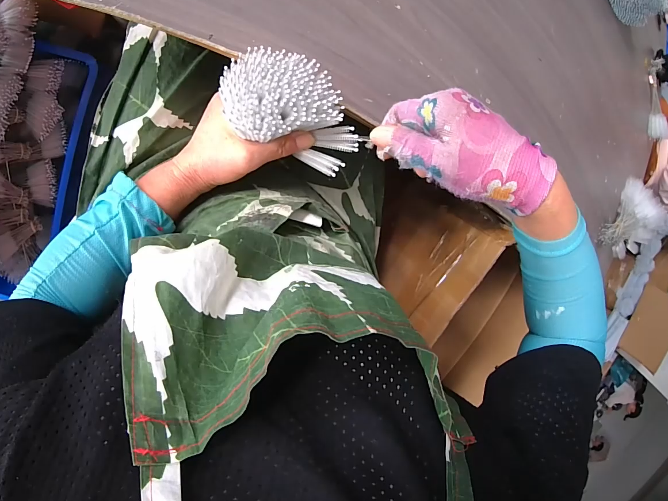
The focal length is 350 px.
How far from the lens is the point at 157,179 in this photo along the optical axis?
0.864 ft

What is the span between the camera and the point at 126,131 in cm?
28.4

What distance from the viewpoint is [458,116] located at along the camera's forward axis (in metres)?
0.20

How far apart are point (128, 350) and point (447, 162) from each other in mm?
215

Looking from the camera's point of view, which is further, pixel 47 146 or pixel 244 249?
pixel 47 146

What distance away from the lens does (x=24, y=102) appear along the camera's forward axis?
41.3cm

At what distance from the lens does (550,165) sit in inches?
7.80

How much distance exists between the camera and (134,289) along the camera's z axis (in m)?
0.17

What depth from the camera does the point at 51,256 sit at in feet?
0.73

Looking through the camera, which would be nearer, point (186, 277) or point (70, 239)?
point (186, 277)

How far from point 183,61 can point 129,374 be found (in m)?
0.30

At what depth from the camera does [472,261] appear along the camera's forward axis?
19.41 inches

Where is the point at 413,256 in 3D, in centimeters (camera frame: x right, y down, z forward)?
(13.2, 1.0, 57.0)

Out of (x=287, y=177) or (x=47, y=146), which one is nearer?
(x=287, y=177)

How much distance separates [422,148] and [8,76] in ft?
1.94

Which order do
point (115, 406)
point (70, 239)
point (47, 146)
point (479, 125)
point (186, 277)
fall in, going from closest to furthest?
point (115, 406) < point (186, 277) < point (479, 125) < point (70, 239) < point (47, 146)

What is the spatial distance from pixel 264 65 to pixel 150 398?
21.8 centimetres

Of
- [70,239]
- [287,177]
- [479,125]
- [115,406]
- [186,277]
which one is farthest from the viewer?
[287,177]

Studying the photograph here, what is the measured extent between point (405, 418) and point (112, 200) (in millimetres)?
270

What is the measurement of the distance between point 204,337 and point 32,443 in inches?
4.50

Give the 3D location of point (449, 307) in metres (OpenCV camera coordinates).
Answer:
(0.169, 0.082, 0.487)

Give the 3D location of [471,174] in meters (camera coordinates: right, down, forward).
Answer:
(0.090, -0.047, 0.211)

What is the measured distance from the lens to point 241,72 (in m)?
0.21
